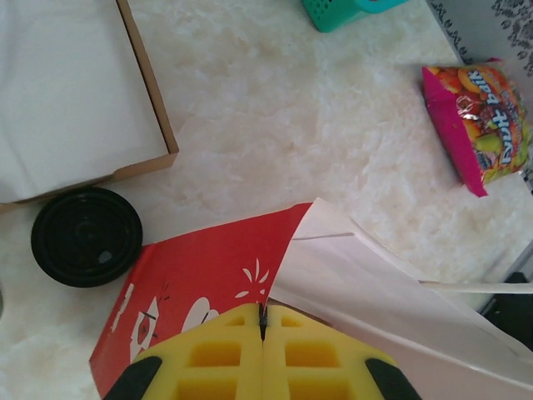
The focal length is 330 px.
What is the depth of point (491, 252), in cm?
52.7
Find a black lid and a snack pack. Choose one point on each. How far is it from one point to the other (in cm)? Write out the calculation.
Black lid: pixel (85, 236), depth ~ 30.5 cm
Snack pack: pixel (484, 124), depth ~ 48.4 cm
Gap across the image ~ 51.9 cm
Depth gap = 48.4 - 30.5 = 17.9 cm
Distance = sqrt(gap across the image**2 + depth gap**2) = sqrt(51.9**2 + 17.9**2) = 54.9 cm
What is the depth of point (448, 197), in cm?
50.9
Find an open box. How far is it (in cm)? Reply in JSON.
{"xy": [151, 92], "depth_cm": 33.9}
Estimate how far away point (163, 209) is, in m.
0.354
